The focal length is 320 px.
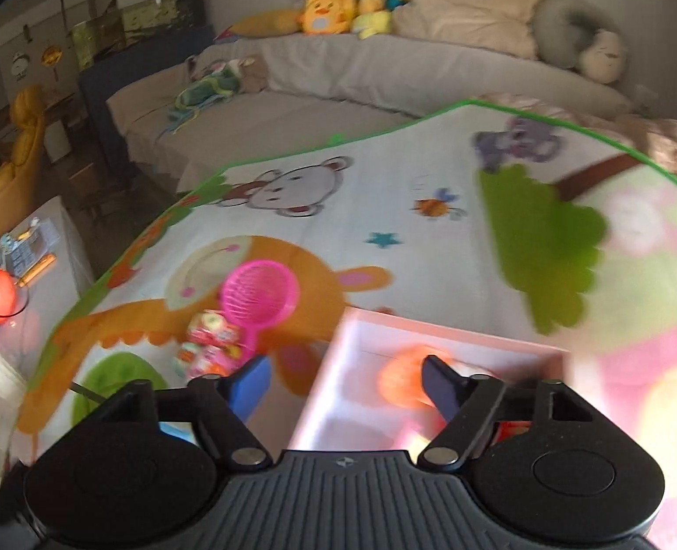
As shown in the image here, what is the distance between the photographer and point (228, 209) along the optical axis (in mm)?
572

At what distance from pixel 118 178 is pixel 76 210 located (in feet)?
1.326

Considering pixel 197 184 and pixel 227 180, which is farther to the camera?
pixel 197 184

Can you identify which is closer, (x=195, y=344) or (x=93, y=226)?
(x=195, y=344)

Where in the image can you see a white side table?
(59, 293)

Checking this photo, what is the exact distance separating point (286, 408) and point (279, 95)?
4.554 ft

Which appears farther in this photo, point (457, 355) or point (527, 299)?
point (527, 299)

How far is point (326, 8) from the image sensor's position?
1057 mm

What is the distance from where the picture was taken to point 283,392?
292mm

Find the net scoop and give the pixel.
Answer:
[259,298]

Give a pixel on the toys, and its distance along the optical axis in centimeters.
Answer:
(209, 346), 30.0 centimeters

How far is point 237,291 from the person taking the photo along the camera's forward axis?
0.346m

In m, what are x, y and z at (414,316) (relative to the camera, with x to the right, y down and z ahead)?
(0.083, 0.045, 0.345)

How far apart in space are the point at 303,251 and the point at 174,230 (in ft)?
0.924

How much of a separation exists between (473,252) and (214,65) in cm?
177.6

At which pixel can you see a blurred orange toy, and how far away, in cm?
(406, 377), 27.6 cm

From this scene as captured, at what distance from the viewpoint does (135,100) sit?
1492 millimetres

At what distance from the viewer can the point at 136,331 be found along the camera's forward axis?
0.348 m

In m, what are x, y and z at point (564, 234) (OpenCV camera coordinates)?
(0.260, -0.048, 0.307)

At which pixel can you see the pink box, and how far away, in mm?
(450, 333), 253 mm

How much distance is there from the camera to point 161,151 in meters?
1.134

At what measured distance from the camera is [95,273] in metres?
1.043
